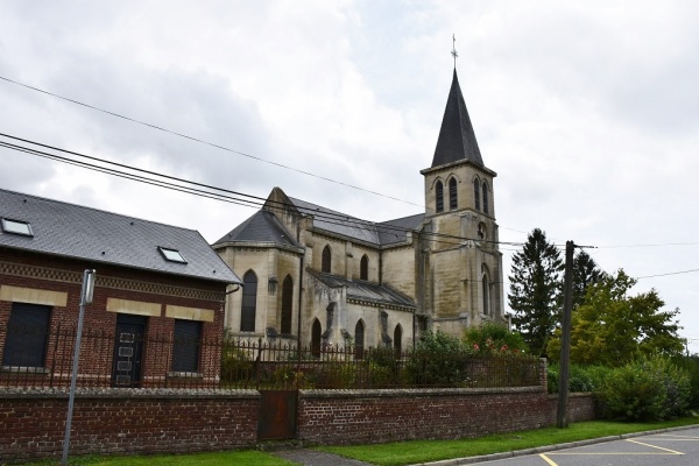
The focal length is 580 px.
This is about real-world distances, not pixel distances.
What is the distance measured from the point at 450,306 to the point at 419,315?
2.30 metres

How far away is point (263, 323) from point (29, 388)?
74.0 feet

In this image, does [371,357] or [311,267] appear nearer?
[371,357]

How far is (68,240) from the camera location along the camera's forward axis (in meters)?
18.4

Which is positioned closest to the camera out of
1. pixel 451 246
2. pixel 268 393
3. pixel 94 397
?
pixel 94 397

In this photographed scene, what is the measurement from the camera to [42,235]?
17922mm

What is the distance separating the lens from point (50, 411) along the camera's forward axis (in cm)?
983

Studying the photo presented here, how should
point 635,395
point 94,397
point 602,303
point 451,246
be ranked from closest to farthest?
point 94,397 < point 635,395 < point 602,303 < point 451,246

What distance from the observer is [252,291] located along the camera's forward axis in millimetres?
33156

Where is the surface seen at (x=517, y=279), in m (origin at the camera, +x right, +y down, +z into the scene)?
(17.08, 4.67, 58.38)

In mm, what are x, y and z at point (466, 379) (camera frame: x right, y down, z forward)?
(3412, 4261, 16766)

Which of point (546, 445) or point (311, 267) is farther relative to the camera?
point (311, 267)

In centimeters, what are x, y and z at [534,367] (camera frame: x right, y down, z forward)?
(625, 455, 1947)

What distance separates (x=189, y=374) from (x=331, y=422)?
313 inches

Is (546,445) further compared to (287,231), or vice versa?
(287,231)

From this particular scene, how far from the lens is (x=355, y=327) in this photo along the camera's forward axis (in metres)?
34.4

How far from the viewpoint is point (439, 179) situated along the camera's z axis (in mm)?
46719

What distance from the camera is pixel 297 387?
42.5ft

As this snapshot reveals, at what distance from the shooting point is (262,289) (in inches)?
1293

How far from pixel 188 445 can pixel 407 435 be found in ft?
18.7

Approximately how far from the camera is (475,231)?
4372cm

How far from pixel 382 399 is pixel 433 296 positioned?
96.6 ft

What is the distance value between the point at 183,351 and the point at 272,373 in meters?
7.11
